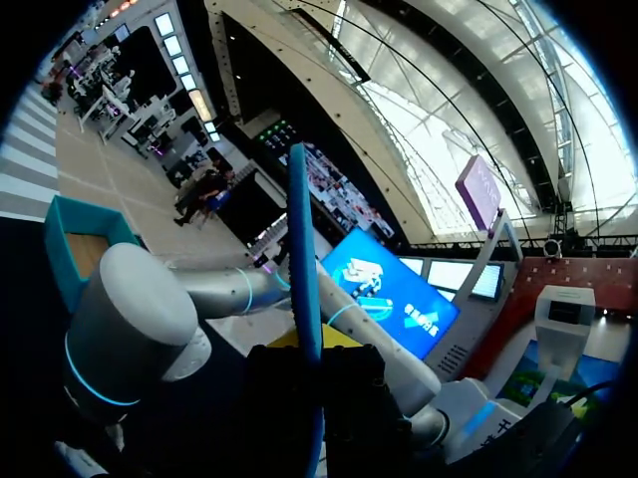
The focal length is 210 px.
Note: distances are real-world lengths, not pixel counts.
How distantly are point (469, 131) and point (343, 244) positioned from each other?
5.157 metres

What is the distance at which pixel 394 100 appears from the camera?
497.2 centimetres

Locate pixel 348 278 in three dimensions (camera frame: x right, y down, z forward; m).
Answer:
(0.226, 0.248, 1.498)

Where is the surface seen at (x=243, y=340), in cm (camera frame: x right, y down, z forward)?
(-99.0, 129.8, 252.1)

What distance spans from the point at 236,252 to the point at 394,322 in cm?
613.3

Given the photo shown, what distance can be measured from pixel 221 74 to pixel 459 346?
10.045 metres

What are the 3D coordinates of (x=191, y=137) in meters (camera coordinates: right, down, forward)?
(-4.400, -3.738, 5.780)

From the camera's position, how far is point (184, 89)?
14.348 feet

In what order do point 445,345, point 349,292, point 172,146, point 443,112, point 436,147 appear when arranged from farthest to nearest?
point 172,146 → point 436,147 → point 443,112 → point 445,345 → point 349,292

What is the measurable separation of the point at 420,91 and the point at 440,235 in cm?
419.5

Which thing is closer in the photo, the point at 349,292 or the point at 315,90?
the point at 349,292

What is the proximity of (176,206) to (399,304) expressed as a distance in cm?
537.0

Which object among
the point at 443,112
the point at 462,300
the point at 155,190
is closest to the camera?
the point at 462,300

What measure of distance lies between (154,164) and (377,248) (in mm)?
6681

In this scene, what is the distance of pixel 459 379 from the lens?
165.6 centimetres

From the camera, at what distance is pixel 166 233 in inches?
121.14

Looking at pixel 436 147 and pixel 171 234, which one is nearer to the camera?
pixel 171 234

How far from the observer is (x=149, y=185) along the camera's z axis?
352.4cm

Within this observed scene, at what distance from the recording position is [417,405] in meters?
0.250

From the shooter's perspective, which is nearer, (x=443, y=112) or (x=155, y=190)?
(x=155, y=190)

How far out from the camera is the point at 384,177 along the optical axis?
649.7 cm

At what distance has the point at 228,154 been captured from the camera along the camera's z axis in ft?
23.107

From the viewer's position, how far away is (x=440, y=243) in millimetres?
5307
